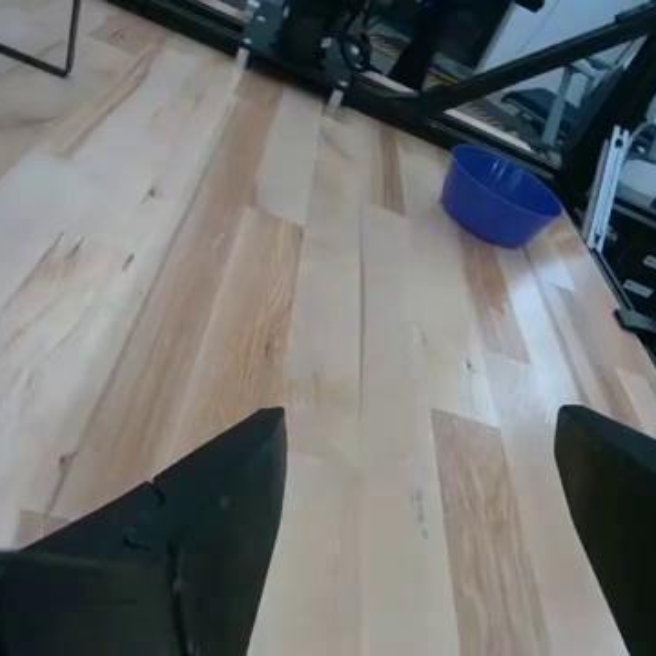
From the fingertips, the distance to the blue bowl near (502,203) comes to 44.9 centimeters.
